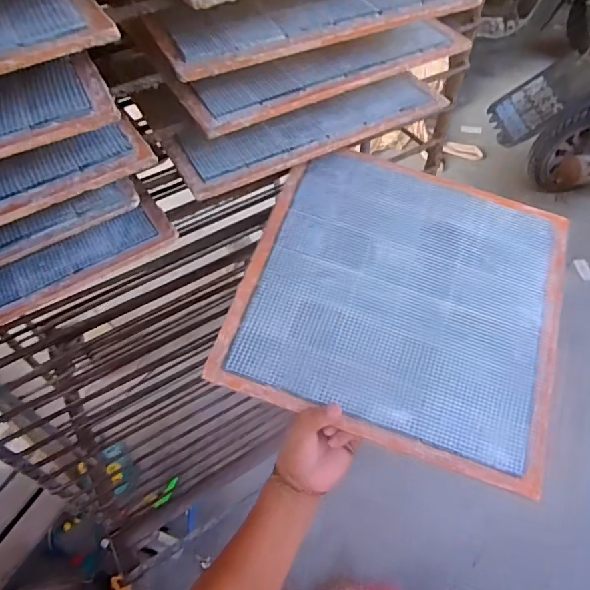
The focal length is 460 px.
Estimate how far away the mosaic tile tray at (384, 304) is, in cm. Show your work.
Opposite edges: (237, 285), (552, 398)
Physical size ≈ 37.2 cm
Size in pixels = √((552 − 237)² + (398 − 285)²) = 335 px
Depth = focal length × physical size / size in pixels = 460 × 37.2 / 335 = 51.1 cm
